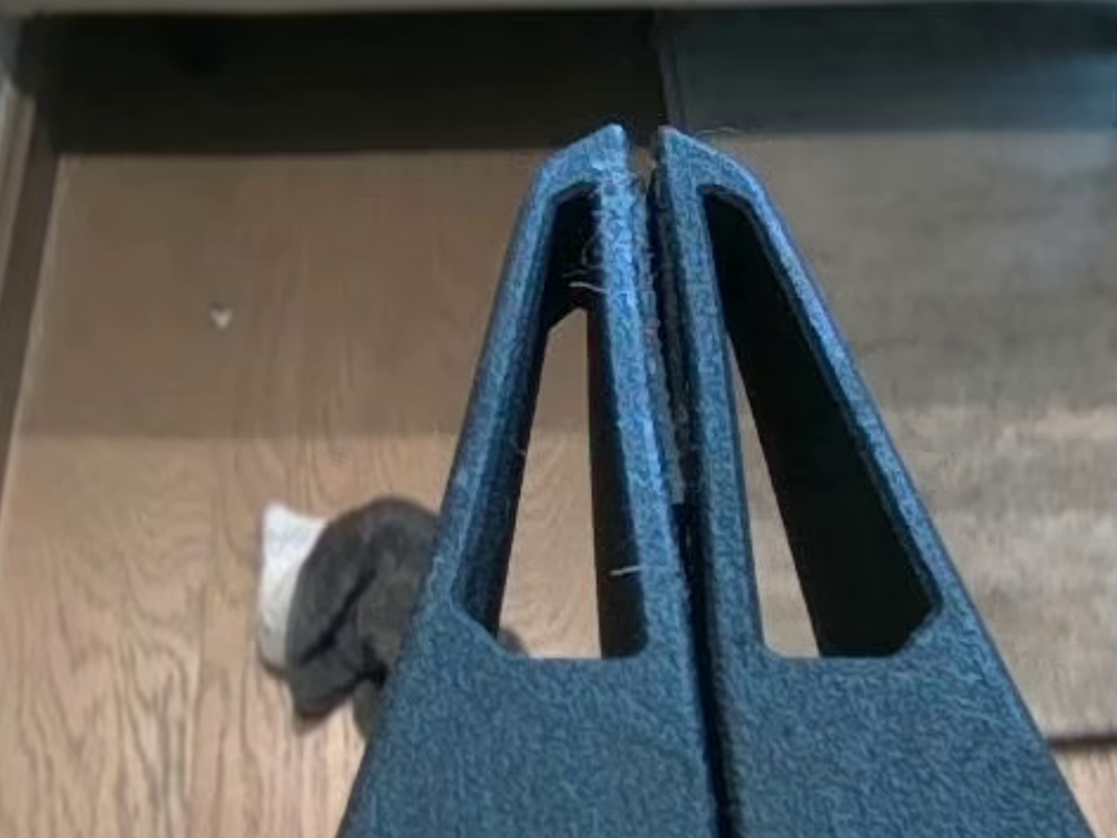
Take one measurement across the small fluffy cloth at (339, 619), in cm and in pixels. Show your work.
Real span: about 10.4 cm
Opposite edges: (328, 714), (353, 509)
Span in pixels = sqrt((353 - 328)^2 + (714 - 509)^2) = 207 px
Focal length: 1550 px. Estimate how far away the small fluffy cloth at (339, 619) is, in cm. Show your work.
Distance from the camera = focal length * real span / span in pixels = 1550 * 10.4 / 207 = 77.9 cm
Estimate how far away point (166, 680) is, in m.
0.795
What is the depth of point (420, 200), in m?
0.984
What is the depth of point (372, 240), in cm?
96.3
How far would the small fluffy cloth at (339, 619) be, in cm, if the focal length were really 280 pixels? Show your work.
Distance from the camera = focal length * real span / span in pixels = 280 * 10.4 / 207 = 14.1 cm
